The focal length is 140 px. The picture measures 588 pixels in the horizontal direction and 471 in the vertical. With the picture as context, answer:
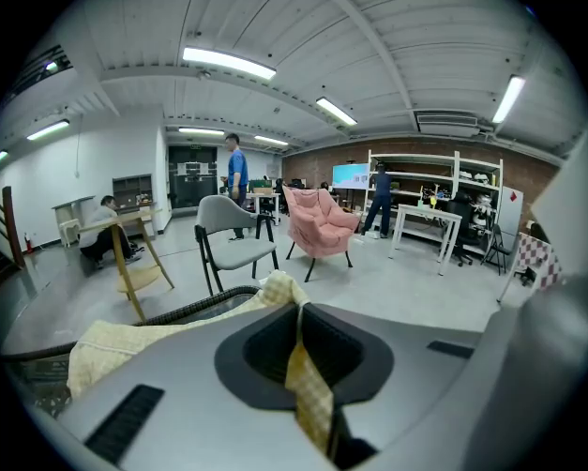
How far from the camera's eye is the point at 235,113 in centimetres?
289.1

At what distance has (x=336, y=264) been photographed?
1666mm

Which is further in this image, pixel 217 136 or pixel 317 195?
pixel 217 136

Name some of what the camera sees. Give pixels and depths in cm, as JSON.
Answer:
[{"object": "grey chair", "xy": [233, 245], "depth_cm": 94.6}, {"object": "pink armchair", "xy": [317, 226], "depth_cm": 118.9}]

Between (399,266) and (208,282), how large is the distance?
211.2cm

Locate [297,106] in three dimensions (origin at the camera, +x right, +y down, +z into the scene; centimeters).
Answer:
(6.9, -278.6, 245.4)

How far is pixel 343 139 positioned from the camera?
4056mm

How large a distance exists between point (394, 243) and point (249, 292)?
2156 millimetres

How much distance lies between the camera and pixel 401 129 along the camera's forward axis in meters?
2.77

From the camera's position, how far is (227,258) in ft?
2.50

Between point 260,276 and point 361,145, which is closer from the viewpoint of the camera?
point 260,276

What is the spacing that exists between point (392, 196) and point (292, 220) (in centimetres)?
321.7

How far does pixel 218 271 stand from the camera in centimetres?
138.5

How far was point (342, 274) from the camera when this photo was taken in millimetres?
1447

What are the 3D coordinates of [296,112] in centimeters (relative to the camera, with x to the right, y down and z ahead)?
(6.0, -318.2, 299.8)

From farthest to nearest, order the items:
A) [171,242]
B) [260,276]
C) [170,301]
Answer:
1. [171,242]
2. [260,276]
3. [170,301]

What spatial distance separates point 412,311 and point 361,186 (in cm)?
354.9

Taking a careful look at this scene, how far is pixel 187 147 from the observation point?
12.498ft
